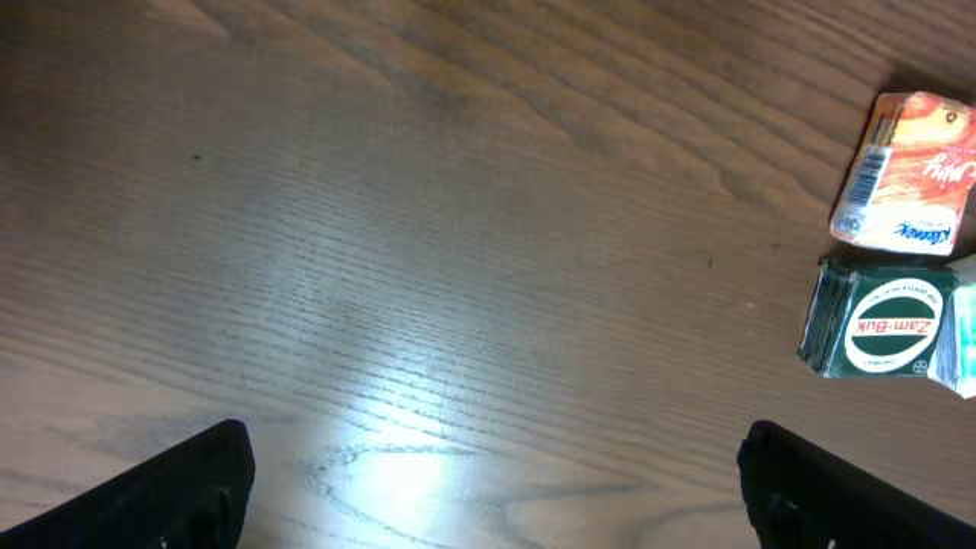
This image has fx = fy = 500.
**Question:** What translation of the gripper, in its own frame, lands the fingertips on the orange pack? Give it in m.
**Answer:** right: 0.201 / up: 0.015 / forward: 0.163

